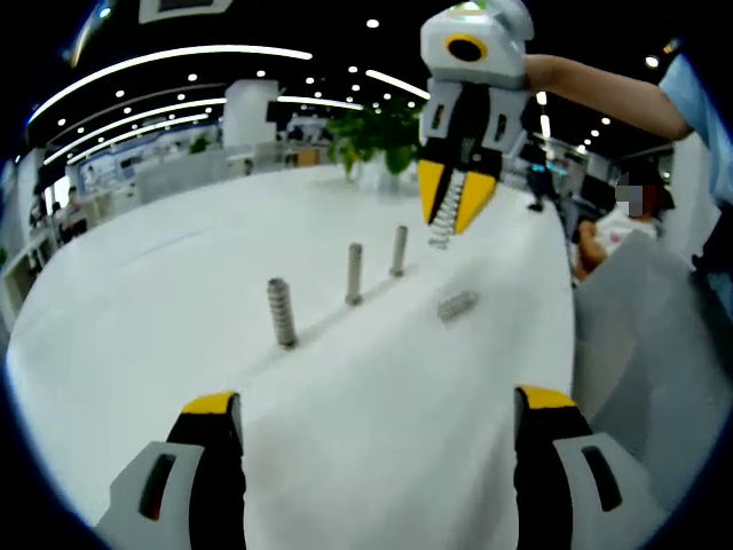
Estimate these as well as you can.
[request] I'd like the distance from the camera to the end pin @ x=399, y=250.
[reply] 10.5 inches.
[request] Please compute the straight-line distance between the end pin @ x=399, y=250 and the point at x=250, y=276.
[reply] 6.8 inches.
[request] Which one is farther, camera-wise: the point at x=250, y=276 or the point at x=479, y=423?
[reply] The point at x=250, y=276.
[request] Can you measure the point at x=180, y=202 to the point at x=261, y=311?
[reply] 27.1 inches.
[request] how far is it the point at x=237, y=364 to the point at x=550, y=139
[reply] 244.2 inches.
